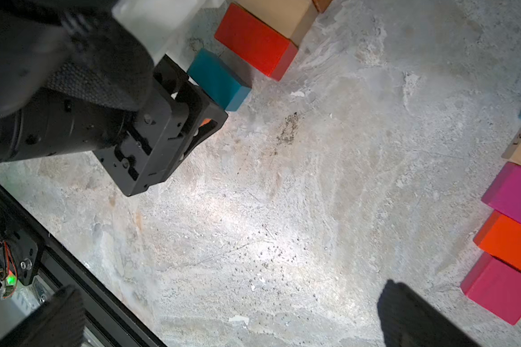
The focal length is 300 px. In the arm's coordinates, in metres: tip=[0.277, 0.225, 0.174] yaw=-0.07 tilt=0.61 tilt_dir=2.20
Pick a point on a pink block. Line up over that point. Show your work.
Pink block: at (496, 285)
Going straight down, the gripper lands at: (311, 216)
Offset right in the image ≈ 0.115 m
Offset up in the image ≈ -0.028 m
Image right, in the arm's axes = (cos(yaw), sin(yaw)) = (cos(-0.07), sin(-0.07)) = (0.998, -0.070)
Image up, in the arm's axes = (-sin(yaw), cos(yaw)) = (0.070, 0.998)
Move = offset right · image right + offset up · image up = 0.115 · (0.998, -0.070) + (-0.028) · (0.070, 0.998) = (0.113, -0.036) m
New position = tip + move = (0.277, 0.225) + (0.113, -0.036) = (0.390, 0.189) m
Distance to move = √(0.113² + (-0.036)²) = 0.119 m
Lined up already (within 0.02 m)? 0.119 ≥ 0.02, so no
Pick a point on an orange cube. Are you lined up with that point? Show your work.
Orange cube: at (508, 240)
Going straight down, the gripper lands at: (311, 216)
Offset right in the image ≈ 0.120 m
Offset up in the image ≈ -0.001 m
Image right, in the arm's axes = (cos(yaw), sin(yaw)) = (cos(-0.07), sin(-0.07)) = (0.998, -0.070)
Image up, in the arm's axes = (-sin(yaw), cos(yaw)) = (0.070, 0.998)
Move = offset right · image right + offset up · image up = 0.120 · (0.998, -0.070) + (-0.001) · (0.070, 0.998) = (0.120, -0.009) m
New position = tip + move = (0.277, 0.225) + (0.120, -0.009) = (0.397, 0.216) m
Distance to move = √(0.120² + (-0.009)²) = 0.120 m
Lined up (within 0.02 m)? 0.120 ≥ 0.02, so no
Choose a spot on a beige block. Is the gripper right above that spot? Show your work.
Beige block: at (283, 7)
Going straight down, the gripper lands at: (311, 216)
Offset right in the image ≈ -0.016 m
Offset up in the image ≈ 0.148 m
Image right, in the arm's axes = (cos(yaw), sin(yaw)) = (cos(-0.07), sin(-0.07)) = (0.998, -0.070)
Image up, in the arm's axes = (-sin(yaw), cos(yaw)) = (0.070, 0.998)
Move = offset right · image right + offset up · image up = -0.016 · (0.998, -0.070) + 0.148 · (0.070, 0.998) = (-0.006, 0.149) m
New position = tip + move = (0.277, 0.225) + (-0.006, 0.149) = (0.271, 0.374) m
Distance to move = √((-0.006)² + 0.149²) = 0.149 m
Lined up (within 0.02 m)? 0.149 ≥ 0.02, so no
